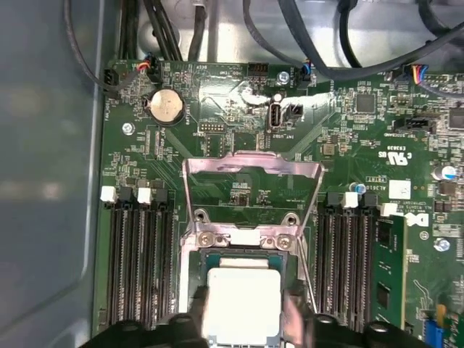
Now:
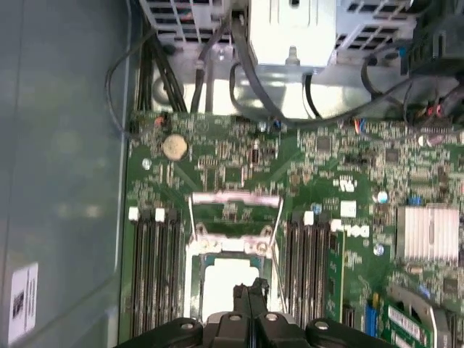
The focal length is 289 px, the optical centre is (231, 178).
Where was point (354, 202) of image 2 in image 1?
[407, 181]
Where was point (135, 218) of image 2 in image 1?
[111, 200]
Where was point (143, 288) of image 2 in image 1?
[123, 297]
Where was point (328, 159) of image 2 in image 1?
[372, 123]
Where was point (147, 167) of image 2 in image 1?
[129, 134]
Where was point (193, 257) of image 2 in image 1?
[191, 253]
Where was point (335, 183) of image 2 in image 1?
[381, 155]
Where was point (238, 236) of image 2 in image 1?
[251, 226]
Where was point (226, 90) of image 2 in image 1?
[234, 37]
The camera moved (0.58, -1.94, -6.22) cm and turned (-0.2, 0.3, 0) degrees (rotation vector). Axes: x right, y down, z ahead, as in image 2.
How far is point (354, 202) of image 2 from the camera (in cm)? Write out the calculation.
Match in image 1: (407, 181)
Lens distortion: small
Corrected for the turn = (407, 181) rotated by (0.2, -0.3, 0) degrees = (405, 180)
Parallax in x = 405 − 354 = 51 px
Pixels from centre = 405 − 231 = 174 px
Depth = (focal length × move right − pixels from centre × move ahead) ÷ parallax = (289 × 0.58 − 174 × (-6.22)) ÷ 51 = (167.62 − (-1082.28)) ÷ 51 = 1249.9 ÷ 51 = 24.5 cm
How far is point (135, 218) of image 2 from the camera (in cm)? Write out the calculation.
Match in image 1: (111, 200)
Lens distortion: small
Corrected for the turn = (111, 200) rotated by (0.2, -0.3, 0) degrees = (109, 199)
Parallax in x = 109 − 135 = -26 px
Pixels from centre = 109 − 231 = -122 px
Depth = (focal length × move right − pixels from centre × move ahead) ÷ parallax = (289 × 0.58 − (-122) × (-6.22)) ÷ (-26) = (167.62 − 758.84) ÷ (-26) = -591.22 ÷ (-26) = 22.7 cm
